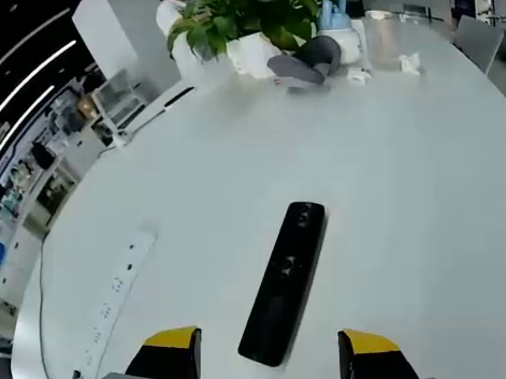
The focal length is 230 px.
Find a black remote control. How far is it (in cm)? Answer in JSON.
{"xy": [284, 282], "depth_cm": 18.5}
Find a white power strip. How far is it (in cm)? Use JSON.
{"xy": [119, 290], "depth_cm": 24.5}
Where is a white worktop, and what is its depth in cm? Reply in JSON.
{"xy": [434, 231], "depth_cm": 17.5}
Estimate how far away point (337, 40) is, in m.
0.367
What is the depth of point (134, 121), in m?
0.673
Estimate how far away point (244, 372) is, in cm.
15.7
